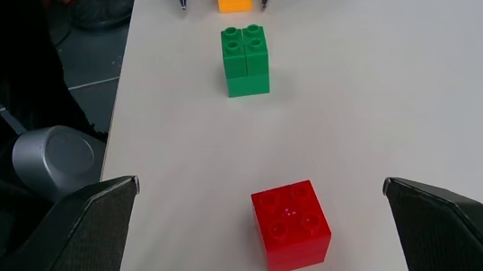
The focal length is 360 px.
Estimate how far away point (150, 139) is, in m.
0.249
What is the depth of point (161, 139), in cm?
24.8
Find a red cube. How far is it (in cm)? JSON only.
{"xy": [294, 231], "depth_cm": 15.7}
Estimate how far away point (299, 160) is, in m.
0.225
